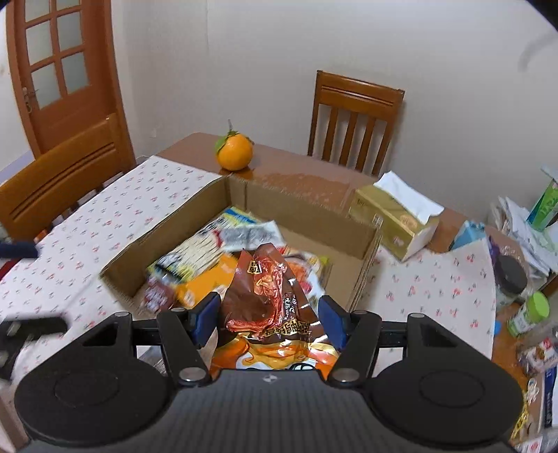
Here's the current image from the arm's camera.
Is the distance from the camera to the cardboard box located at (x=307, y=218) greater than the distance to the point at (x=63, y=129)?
nope

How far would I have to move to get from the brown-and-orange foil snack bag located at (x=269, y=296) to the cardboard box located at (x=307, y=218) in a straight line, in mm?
252 mm

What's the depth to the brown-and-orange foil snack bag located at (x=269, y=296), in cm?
13.7 cm

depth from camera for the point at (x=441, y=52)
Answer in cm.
66.6 cm

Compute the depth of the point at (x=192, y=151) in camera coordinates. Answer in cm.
61.1 cm

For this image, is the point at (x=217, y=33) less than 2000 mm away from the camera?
yep

